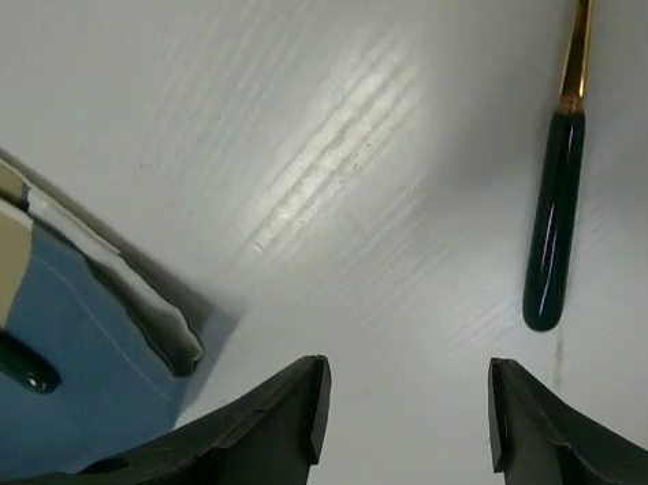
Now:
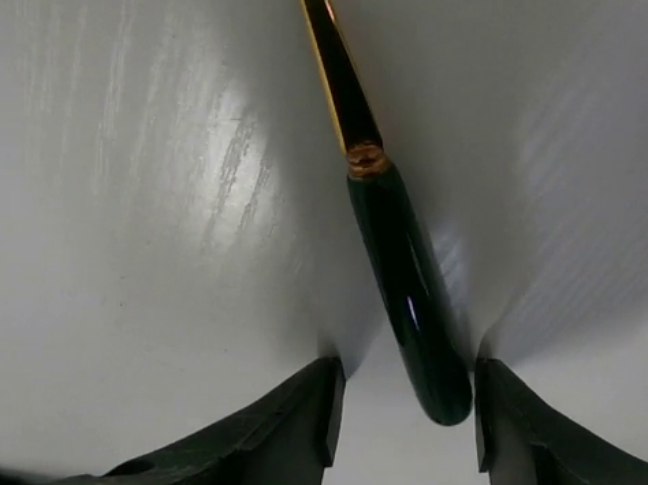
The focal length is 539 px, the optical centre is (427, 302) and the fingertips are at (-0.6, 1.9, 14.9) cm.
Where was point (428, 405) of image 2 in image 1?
[529, 306]
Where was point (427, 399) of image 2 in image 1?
[532, 297]
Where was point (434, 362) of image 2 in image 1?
[551, 265]
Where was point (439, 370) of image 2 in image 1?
[552, 274]
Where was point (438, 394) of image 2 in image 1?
[546, 296]
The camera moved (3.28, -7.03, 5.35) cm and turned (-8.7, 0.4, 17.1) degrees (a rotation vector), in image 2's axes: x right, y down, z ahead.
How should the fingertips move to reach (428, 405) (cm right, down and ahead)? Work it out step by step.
In image 1: (529, 306)
Lens distortion: small
Corrected for the turn = (529, 306) rotated by (8.7, -0.4, -17.1) degrees = (511, 195)
Disparity in y = 195 − 405 = -210 px
Pixels from centre = 195 − 302 = -107 px
Depth = (focal length × move down − pixels from centre × move ahead) ÷ disparity = (539 × (-7.03) − (-107) × 5.35) ÷ (-210) = (-3789.17 − (-572.45)) ÷ (-210) = -3216.72 ÷ (-210) = 15.3 cm
Right of the camera = (x − centre x) × depth ÷ focal length = (428 − 427) × 15.3 ÷ 539 = 0.0 cm
Down from the camera = (y − centre y) × depth ÷ focal length = (405 − 302) × 15.3 ÷ 539 = 2.9 cm
From the fingertips = (right, down, depth) − fingertips = (0.0, 2.9, 15.3) − (-0.6, 1.9, 14.9) = (0.6, 1.0, 0.4) cm
Would closing now pinch that exact spot? yes
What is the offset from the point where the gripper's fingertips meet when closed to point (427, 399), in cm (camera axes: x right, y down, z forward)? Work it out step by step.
In image 1: (532, 297)
Lens distortion: small
Corrected for the turn = (532, 297) rotated by (8.7, -0.4, -17.1) degrees = (511, 185)
Disparity in y = 185 − 399 = -214 px
Pixels from centre = 185 − 302 = -117 px
Depth = (focal length × move down − pixels from centre × move ahead) ÷ disparity = (539 × (-7.03) − (-117) × 5.35) ÷ (-214) = (-3789.17 − (-625.95)) ÷ (-214) = -3163.22 ÷ (-214) = 14.8 cm
Right of the camera = (x − centre x) × depth ÷ focal length = (427 − 427) × 14.8 ÷ 539 = 0.0 cm
Down from the camera = (y − centre y) × depth ÷ focal length = (399 − 302) × 14.8 ÷ 539 = 2.7 cm
From the fingertips = (right, down, depth) − fingertips = (0.0, 2.7, 14.8) − (-0.6, 1.9, 14.9) = (0.6, 0.8, -0.1) cm
Would closing now pinch that exact spot? yes
